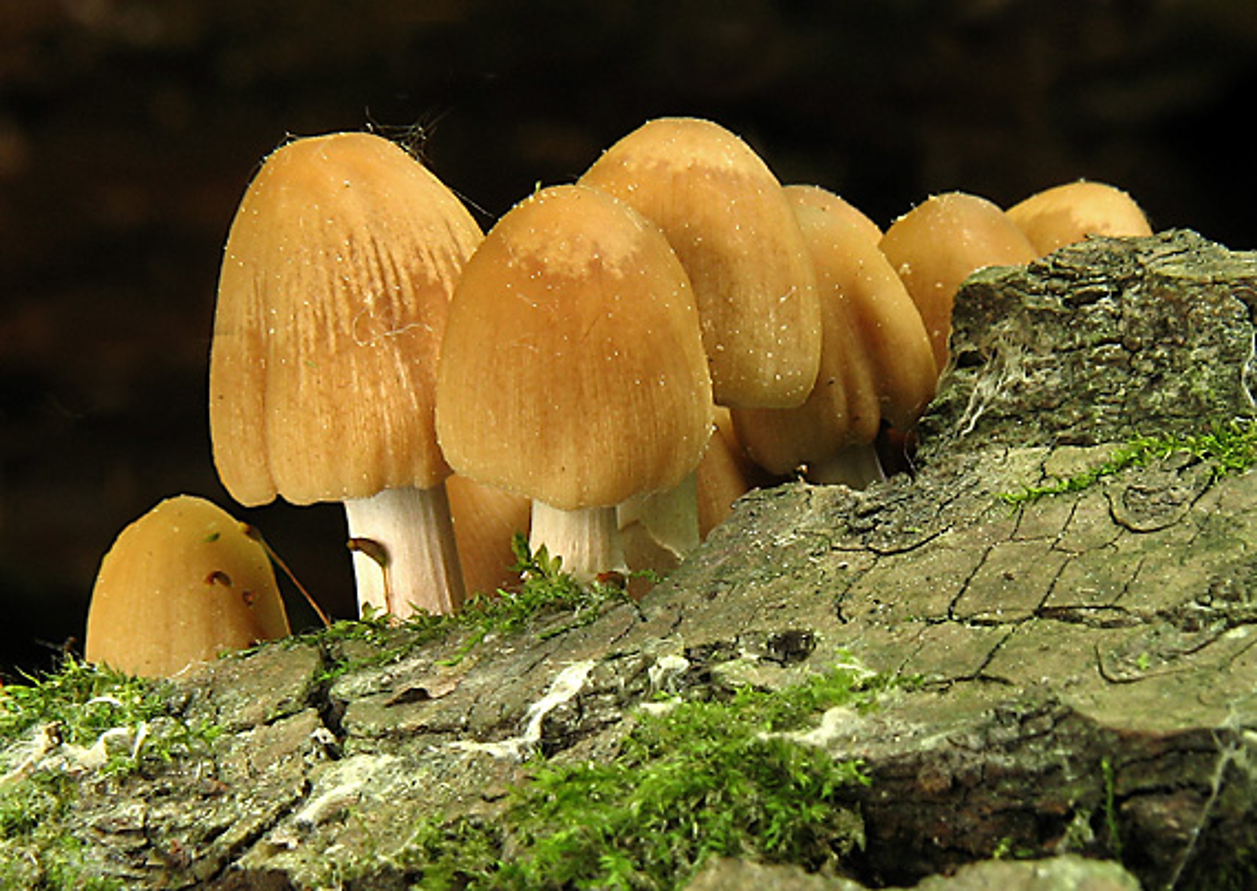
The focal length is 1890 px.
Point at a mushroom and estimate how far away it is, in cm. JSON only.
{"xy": [342, 353], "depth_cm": 17.3}
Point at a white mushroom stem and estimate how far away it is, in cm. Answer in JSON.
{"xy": [404, 552], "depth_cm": 18.6}
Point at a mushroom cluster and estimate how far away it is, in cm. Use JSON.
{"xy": [565, 356], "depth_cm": 16.3}
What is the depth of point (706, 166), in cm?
18.2
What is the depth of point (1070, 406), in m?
0.177
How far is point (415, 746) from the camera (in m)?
0.151
